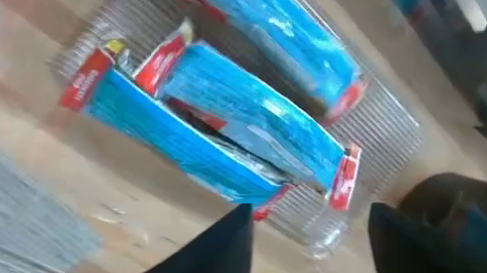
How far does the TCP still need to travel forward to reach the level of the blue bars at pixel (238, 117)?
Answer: roughly 2.8 in
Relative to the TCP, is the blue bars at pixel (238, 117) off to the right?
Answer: no
